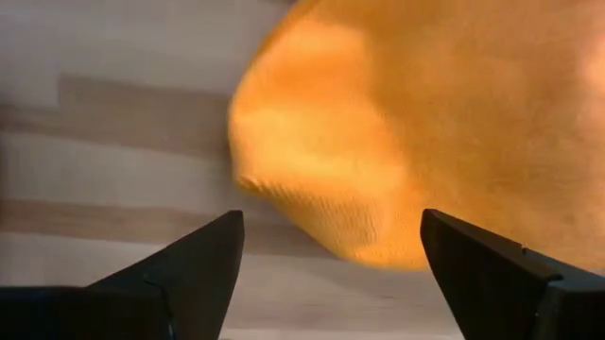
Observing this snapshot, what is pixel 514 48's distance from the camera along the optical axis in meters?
0.109

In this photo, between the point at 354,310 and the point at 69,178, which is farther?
the point at 354,310

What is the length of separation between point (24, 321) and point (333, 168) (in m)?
0.103

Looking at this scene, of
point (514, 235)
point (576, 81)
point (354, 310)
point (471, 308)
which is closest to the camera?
point (471, 308)

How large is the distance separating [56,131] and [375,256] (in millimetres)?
148

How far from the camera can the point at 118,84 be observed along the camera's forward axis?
0.128m

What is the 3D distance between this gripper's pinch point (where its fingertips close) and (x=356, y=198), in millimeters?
20

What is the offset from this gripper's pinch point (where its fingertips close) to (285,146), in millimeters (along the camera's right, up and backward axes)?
(-19, 28, -12)

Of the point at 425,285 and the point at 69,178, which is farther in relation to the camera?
the point at 425,285

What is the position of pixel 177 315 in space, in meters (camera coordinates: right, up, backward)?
(-0.027, -0.030, -0.063)

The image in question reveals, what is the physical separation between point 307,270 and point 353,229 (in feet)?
0.152

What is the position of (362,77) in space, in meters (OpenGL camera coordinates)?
(0.023, 0.039, -0.127)

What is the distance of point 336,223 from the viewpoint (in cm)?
12.5

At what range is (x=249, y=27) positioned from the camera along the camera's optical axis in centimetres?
13.2

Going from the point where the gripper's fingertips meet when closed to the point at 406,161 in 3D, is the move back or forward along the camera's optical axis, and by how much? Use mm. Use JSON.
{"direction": "forward", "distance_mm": 25}

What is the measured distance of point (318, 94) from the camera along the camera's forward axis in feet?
0.418

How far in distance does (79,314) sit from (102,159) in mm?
114

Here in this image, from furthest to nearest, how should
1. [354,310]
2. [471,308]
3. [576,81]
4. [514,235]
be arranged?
1. [354,310]
2. [514,235]
3. [576,81]
4. [471,308]

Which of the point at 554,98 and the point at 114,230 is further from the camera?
the point at 114,230

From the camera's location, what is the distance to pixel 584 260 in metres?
0.123

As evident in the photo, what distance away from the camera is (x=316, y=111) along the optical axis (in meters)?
0.128

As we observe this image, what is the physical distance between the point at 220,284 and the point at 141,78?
0.314 ft

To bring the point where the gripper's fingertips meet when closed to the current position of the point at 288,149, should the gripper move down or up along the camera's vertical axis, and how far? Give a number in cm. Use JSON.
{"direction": "up", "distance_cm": 2.7}

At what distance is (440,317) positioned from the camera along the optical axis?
182mm

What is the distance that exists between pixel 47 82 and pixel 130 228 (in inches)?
2.73

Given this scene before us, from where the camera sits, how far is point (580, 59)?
0.341 feet

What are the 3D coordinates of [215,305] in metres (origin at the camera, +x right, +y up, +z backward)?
(-0.025, -0.036, -0.082)
